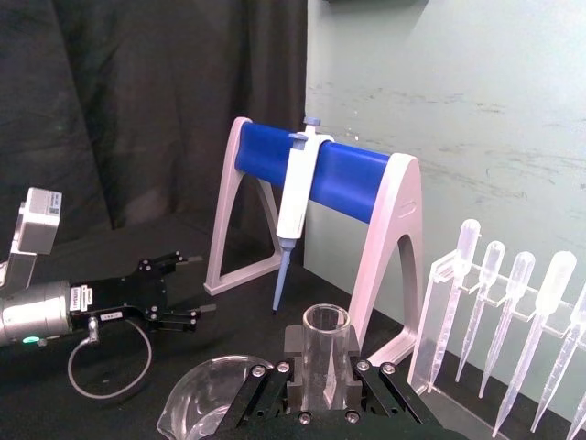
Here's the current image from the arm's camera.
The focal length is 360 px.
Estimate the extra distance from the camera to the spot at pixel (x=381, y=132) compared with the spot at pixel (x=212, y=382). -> roughly 49.7 centimeters
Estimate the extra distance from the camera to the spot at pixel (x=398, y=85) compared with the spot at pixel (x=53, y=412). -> roughly 34.7 centimeters
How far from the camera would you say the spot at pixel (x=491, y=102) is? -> roughly 62.2 centimeters
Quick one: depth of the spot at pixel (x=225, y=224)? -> roughly 56.1 centimeters
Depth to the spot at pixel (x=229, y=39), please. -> roughly 78.6 centimeters
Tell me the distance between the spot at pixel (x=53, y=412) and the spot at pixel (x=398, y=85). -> roughly 77.0 centimeters
